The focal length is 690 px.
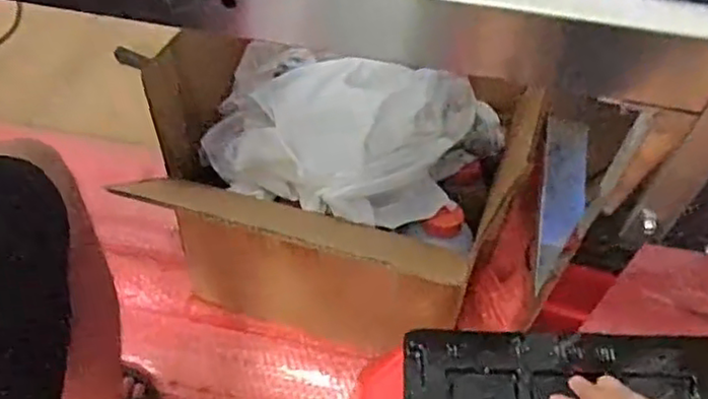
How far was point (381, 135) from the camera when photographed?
2.650 ft

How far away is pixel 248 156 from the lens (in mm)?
800

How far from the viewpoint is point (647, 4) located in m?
0.335

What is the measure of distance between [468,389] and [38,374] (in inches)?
13.46

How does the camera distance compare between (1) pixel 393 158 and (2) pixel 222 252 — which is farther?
(2) pixel 222 252

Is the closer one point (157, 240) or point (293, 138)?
point (293, 138)

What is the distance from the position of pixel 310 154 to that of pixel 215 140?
5.72 inches

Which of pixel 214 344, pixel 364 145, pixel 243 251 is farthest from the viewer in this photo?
pixel 214 344

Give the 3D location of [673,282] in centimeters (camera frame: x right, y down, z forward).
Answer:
(49.6, 13.0, 107.0)

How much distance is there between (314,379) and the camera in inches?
39.59

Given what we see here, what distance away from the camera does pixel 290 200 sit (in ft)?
2.688

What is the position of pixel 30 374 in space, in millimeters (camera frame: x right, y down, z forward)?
(-257, 139, 546)

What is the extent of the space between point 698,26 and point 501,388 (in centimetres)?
27.0

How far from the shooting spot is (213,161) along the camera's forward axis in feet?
2.837

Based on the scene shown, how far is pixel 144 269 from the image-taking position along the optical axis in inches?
39.91

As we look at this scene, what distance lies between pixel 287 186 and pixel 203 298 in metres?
0.268

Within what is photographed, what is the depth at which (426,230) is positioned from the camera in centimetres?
82.0

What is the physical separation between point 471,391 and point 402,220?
34.7 centimetres

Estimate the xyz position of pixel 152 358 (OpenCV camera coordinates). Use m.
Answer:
(-0.290, 0.229, 0.986)

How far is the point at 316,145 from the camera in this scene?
0.795 m

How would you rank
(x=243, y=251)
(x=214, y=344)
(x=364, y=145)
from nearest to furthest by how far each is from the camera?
(x=364, y=145) → (x=243, y=251) → (x=214, y=344)

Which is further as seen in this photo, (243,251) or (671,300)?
(671,300)

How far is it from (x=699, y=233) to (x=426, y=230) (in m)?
0.400
